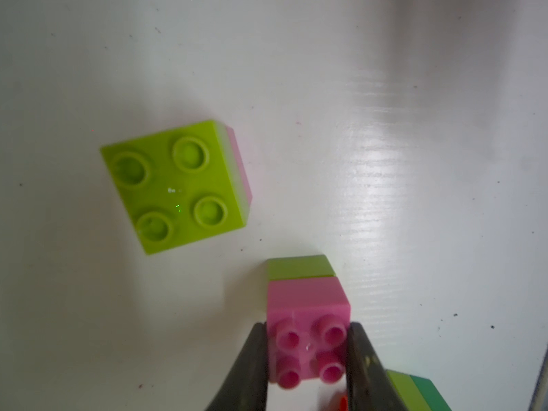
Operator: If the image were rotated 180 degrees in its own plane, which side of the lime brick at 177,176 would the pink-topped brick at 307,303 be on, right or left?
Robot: left
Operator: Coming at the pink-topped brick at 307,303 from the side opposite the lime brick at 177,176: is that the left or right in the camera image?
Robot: right
